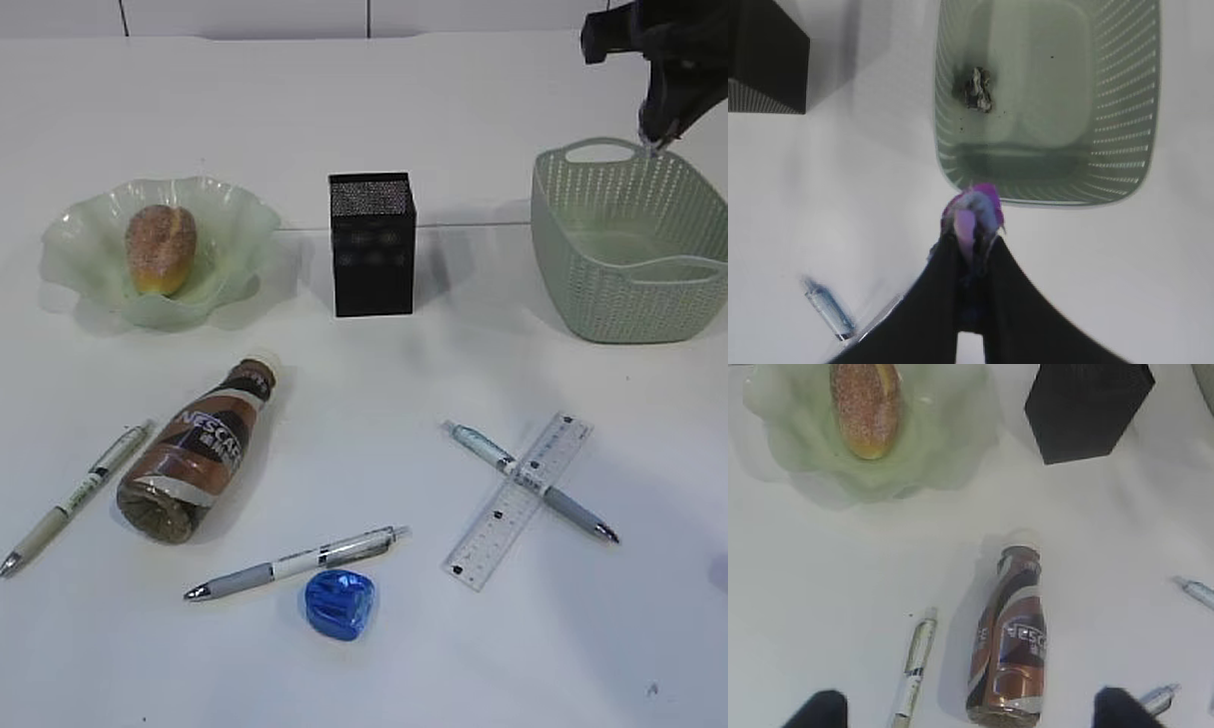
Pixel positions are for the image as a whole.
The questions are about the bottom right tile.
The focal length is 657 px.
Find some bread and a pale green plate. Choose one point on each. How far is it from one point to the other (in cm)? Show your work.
Bread: at (865, 383), depth ~ 56.9 cm
Pale green plate: at (798, 413), depth ~ 60.7 cm
Difference across the image ~ 6.9 cm
Depth difference = 60.7 - 56.9 = 3.8 cm
Distance = sqrt(difference across the image**2 + depth difference**2) = sqrt(6.9**2 + 3.8**2) = 7.9 cm
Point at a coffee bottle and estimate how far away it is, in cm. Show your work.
Location: (1013, 645)
Opposite edges: (977, 633), (1046, 641)
Size in pixels = sqrt((1046 - 977)**2 + (641 - 633)**2) = 69 px
True size ~ 5.4 cm
Distance = focal length * true size / size in pixels = 657 * 5.4 / 69 = 51.4 cm
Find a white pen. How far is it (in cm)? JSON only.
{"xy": [906, 695], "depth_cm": 51.4}
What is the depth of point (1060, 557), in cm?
60.0
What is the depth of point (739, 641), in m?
0.520
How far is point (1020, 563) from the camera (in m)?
0.542
